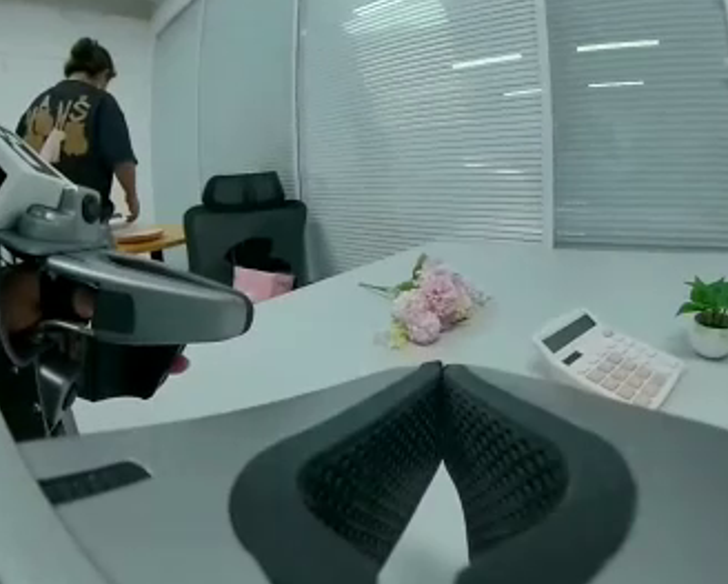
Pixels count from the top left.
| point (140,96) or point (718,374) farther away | point (140,96) |
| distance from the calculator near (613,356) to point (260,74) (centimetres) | 192.4 |
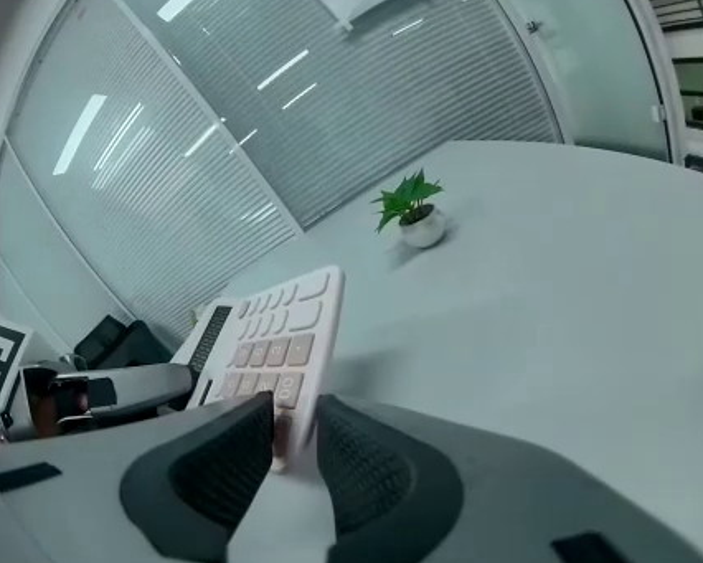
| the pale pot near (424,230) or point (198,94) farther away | point (198,94) |
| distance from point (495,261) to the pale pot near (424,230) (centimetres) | 10.0 |
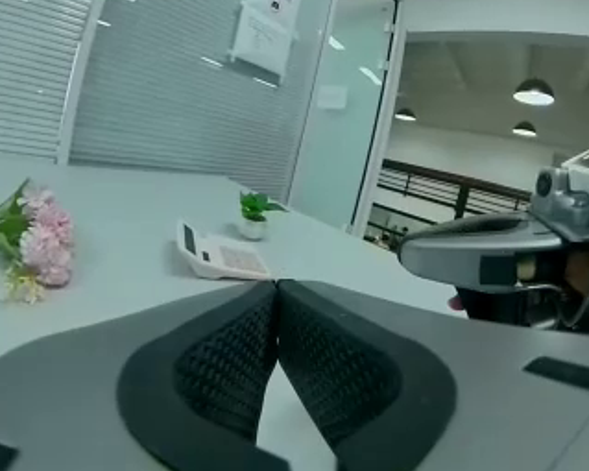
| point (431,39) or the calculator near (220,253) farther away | point (431,39) |
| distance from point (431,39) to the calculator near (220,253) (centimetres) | 303.1 |
